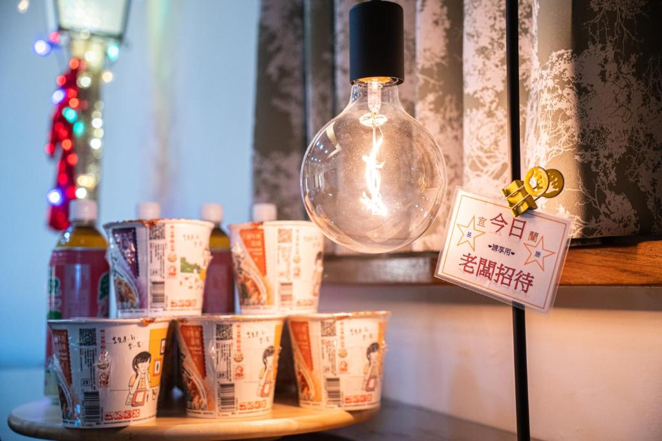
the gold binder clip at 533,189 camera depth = 31.0 inches
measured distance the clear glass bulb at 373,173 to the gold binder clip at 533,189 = 5.1 inches
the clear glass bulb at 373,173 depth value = 31.2 inches
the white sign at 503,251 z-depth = 31.3 inches
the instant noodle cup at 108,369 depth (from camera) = 38.2 inches
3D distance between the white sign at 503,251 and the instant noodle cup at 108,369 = 16.4 inches
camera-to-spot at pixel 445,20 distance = 43.7 inches
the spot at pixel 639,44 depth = 35.0 inches
